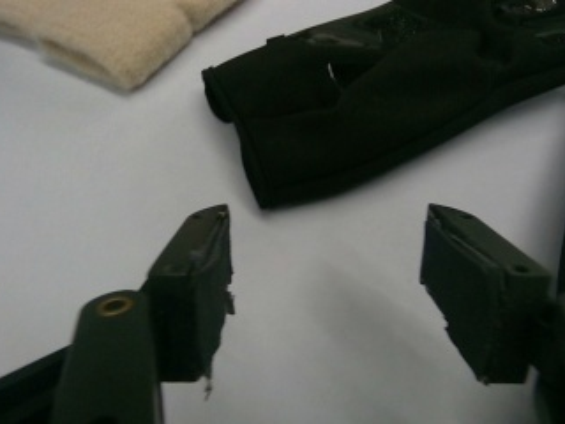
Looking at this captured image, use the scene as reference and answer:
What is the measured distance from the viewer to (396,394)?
12.4 cm

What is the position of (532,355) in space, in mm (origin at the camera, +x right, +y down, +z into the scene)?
(45, 26, 67)

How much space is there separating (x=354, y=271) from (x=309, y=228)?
0.081 feet

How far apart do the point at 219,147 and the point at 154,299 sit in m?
0.120

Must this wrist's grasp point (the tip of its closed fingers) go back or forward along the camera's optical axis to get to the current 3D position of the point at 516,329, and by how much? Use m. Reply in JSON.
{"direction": "back", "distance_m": 0.045}

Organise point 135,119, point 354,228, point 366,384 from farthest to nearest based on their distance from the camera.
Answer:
point 135,119, point 354,228, point 366,384

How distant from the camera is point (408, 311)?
0.446 ft

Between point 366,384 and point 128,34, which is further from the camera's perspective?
point 128,34

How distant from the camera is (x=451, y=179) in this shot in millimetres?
162

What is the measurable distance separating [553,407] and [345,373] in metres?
0.075

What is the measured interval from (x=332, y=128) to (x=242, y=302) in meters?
0.077

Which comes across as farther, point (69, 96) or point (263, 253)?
point (69, 96)

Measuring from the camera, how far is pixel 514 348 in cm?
6.8

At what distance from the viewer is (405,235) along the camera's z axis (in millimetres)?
150

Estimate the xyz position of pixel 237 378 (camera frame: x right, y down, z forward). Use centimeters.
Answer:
(-1.5, 5.6, 13.0)

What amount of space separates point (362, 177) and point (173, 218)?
0.264 feet

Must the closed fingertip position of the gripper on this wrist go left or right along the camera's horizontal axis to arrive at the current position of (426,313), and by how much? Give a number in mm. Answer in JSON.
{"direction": "right", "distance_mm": 39}

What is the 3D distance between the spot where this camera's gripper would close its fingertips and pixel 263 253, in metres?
0.045

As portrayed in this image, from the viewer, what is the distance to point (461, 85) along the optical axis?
0.162 m

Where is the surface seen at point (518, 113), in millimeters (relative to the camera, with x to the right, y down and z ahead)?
(112, -47, 178)

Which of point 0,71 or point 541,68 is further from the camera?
point 0,71

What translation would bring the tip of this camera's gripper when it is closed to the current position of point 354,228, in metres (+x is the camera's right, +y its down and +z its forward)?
(0.016, 0.000, 0.042)

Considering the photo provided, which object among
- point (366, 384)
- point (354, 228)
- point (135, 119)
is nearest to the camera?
point (366, 384)

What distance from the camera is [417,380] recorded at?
12.5 cm

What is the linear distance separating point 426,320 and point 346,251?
0.124 feet

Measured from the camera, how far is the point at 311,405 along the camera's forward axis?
0.125 m

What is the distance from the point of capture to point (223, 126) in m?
0.186
